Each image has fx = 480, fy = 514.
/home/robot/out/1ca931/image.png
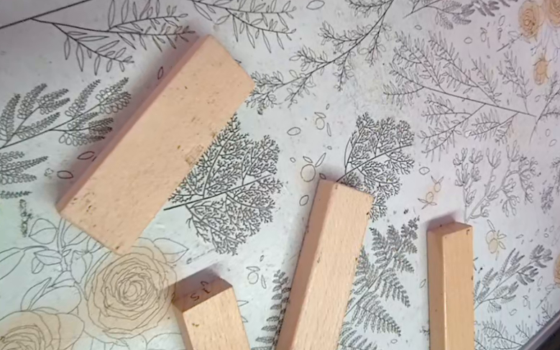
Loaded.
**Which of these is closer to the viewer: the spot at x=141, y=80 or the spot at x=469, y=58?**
The spot at x=141, y=80

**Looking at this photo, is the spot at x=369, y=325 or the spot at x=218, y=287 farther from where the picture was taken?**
The spot at x=369, y=325

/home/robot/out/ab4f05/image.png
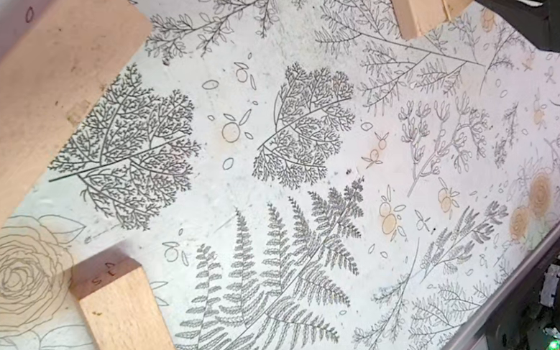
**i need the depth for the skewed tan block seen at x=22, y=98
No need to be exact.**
17 cm

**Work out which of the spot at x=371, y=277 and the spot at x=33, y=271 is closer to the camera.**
The spot at x=33, y=271

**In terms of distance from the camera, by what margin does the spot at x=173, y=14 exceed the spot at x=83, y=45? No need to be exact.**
3 cm

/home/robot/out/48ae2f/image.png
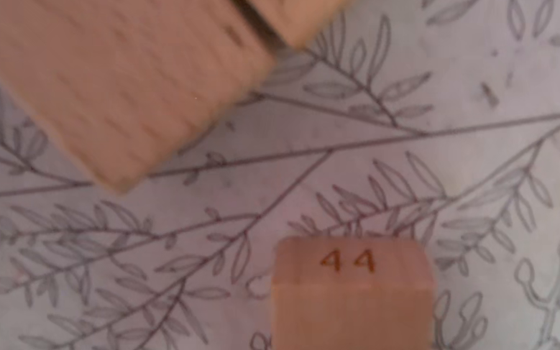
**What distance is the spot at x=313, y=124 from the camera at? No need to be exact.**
7 cm

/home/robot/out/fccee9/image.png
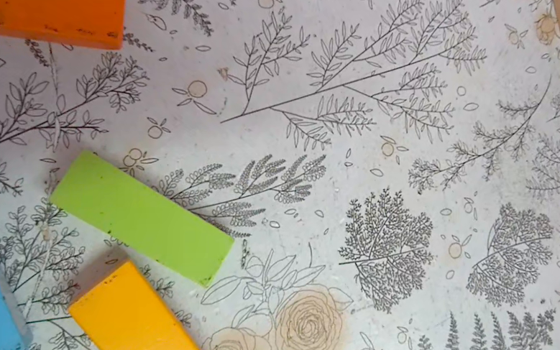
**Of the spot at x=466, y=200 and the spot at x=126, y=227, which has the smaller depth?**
The spot at x=126, y=227

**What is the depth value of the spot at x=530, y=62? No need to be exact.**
29 cm

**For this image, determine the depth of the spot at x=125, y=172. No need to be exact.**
22 cm

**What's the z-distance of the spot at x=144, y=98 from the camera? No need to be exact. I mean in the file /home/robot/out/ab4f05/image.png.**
21 cm

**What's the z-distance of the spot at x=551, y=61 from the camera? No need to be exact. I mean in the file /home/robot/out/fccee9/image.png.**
30 cm

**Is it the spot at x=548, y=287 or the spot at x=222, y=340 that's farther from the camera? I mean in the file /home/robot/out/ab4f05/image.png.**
The spot at x=548, y=287

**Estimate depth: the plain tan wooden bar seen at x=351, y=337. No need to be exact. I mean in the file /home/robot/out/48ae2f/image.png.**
7 cm

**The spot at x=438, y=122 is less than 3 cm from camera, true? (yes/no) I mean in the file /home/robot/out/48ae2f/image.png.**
No

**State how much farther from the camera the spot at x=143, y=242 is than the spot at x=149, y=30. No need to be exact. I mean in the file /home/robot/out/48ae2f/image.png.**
2 cm

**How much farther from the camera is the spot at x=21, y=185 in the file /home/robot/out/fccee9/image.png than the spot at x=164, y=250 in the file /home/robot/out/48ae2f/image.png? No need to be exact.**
14 cm

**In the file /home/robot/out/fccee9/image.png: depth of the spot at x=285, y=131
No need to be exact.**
25 cm

